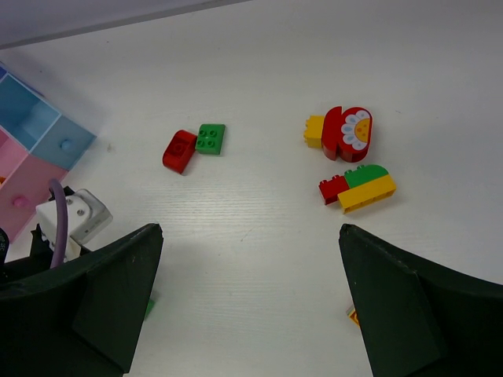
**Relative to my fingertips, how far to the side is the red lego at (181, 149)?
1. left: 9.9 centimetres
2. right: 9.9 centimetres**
1

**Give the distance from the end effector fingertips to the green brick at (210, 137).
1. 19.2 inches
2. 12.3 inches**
2

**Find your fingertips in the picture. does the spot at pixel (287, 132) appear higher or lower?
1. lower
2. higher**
2

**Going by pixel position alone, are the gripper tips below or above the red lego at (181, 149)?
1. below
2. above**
1

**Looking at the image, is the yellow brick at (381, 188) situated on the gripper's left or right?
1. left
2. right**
2

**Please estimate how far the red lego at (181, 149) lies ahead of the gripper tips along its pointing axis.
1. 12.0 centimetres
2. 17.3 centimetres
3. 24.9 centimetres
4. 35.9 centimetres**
3

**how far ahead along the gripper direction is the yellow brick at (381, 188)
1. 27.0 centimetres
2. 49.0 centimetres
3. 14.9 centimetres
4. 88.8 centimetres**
3

